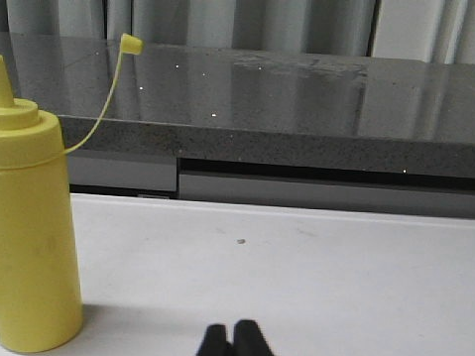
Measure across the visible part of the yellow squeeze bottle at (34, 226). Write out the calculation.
Actual size ≈ 17.2 cm
Edges: (15, 99), (53, 347)
Size in pixels = √((53 − 15)² + (347 − 99)²) = 251 px
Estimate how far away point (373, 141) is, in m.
0.543
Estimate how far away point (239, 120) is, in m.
0.577
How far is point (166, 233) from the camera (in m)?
0.522
